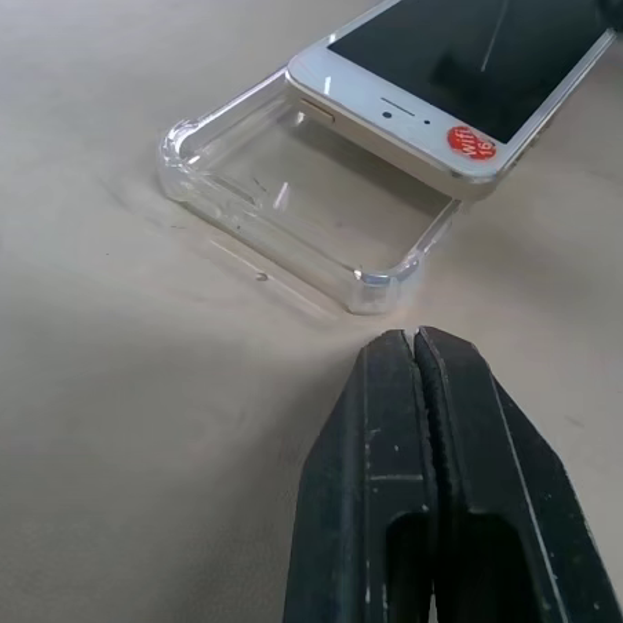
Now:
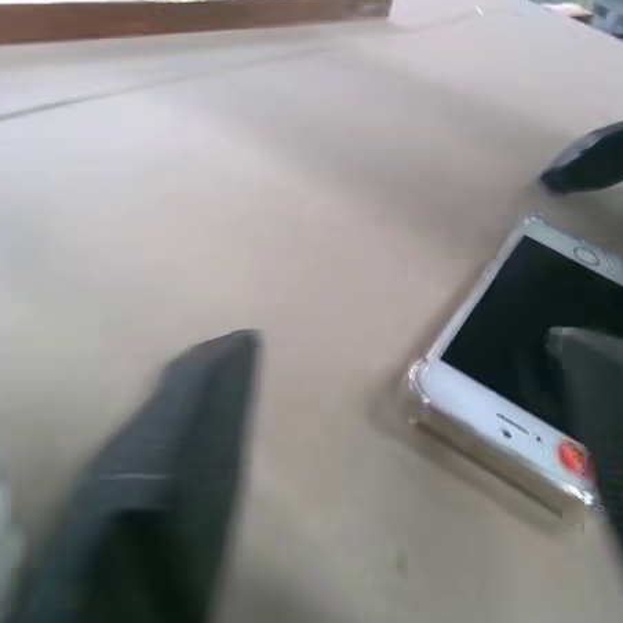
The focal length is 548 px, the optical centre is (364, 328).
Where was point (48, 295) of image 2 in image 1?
out of view
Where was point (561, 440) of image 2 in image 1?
[454, 124]
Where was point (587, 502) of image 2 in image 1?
[486, 180]
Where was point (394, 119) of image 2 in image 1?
out of view
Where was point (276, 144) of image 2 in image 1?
out of view
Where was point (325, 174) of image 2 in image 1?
out of view
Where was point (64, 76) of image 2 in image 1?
out of view
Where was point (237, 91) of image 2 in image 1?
out of view
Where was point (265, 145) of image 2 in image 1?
out of view
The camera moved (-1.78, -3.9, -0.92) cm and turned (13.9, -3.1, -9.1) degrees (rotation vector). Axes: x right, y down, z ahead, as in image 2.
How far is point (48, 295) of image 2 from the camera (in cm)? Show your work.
In image 1: out of view, so can't triangulate
Depth ≈ 13.2 cm
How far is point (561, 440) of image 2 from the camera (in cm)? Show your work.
In image 1: (454, 124)
Lens distortion: small
Without the rotation = (454, 124) rotated by (-13.9, 3.1, 9.1) degrees = (499, 281)
Shift in y = 281 - 440 = -159 px
Pixels from centre = 281 - 328 = -47 px
Depth = (focal length * move down - pixels from centre * move ahead) / shift = (548 * (-3.9) - (-47) * (-0.92)) / (-159) = (-2137.2 - 43.24) / (-159) = -2180.44 / (-159) = 13.7 cm
